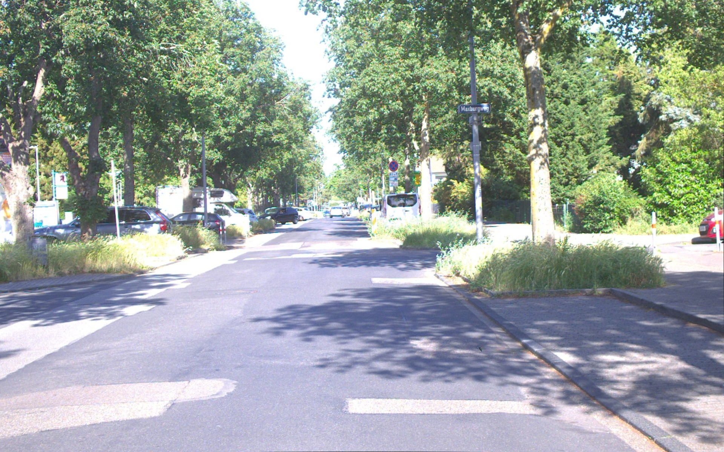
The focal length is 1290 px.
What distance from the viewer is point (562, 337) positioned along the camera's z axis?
47.7 ft

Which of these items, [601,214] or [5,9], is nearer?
[5,9]

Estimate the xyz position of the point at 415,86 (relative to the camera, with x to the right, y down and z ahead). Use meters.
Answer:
(2.13, -5.11, 49.23)

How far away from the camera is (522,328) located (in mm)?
15602

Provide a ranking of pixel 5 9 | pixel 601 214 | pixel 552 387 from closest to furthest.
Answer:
pixel 552 387
pixel 5 9
pixel 601 214

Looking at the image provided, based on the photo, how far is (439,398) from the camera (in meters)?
10.4

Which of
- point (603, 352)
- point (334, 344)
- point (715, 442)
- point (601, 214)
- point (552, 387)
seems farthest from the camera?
point (601, 214)

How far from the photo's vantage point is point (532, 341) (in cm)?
1425

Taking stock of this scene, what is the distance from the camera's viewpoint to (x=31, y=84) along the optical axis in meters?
34.9

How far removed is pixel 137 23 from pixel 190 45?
6.62 meters

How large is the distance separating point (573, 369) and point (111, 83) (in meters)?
32.2

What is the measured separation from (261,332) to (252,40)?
52.6 metres

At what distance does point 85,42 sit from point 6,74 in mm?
2229

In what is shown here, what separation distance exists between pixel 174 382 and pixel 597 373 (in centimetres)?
375

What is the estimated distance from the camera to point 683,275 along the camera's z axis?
21.1 m

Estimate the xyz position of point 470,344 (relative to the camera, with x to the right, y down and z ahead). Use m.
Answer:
(1.21, 1.34, 14.13)

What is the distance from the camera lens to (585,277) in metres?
19.9

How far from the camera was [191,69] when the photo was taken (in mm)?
40969

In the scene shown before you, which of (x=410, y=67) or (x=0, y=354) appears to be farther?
(x=410, y=67)

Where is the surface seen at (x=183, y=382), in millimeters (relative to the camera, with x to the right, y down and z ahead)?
(-1542, 1402, 11331)

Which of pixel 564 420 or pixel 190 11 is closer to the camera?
pixel 564 420

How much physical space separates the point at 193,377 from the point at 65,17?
23177 millimetres

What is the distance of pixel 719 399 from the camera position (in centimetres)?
982
